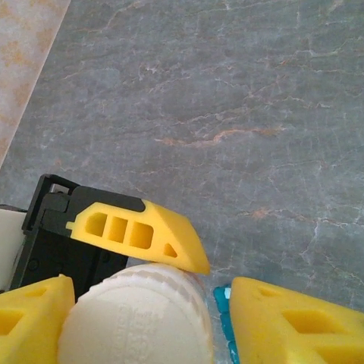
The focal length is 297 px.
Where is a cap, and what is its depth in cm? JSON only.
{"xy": [134, 315], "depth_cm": 8.2}
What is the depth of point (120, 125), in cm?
49.0
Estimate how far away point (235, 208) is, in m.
0.366
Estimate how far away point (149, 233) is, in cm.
13.4
